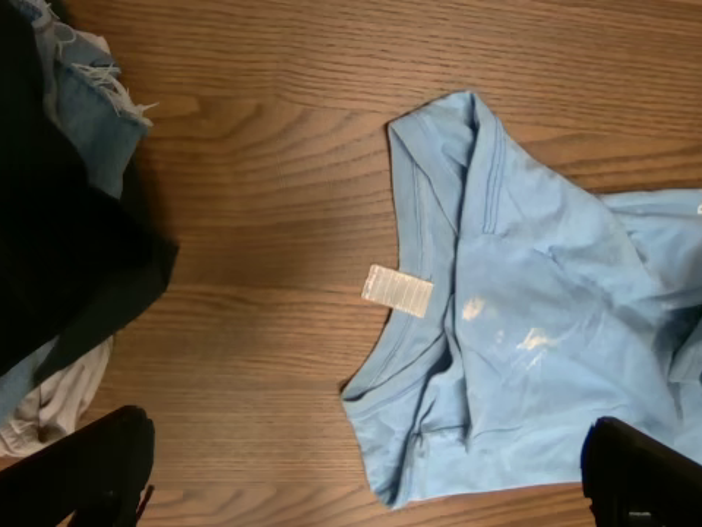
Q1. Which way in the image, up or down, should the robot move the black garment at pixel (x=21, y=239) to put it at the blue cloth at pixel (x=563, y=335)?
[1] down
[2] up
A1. [1] down

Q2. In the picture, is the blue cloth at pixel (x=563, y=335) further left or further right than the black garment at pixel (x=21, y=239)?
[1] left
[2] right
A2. [2] right

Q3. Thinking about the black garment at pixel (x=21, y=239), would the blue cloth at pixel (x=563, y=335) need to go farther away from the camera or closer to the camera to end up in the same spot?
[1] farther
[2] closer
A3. [2] closer

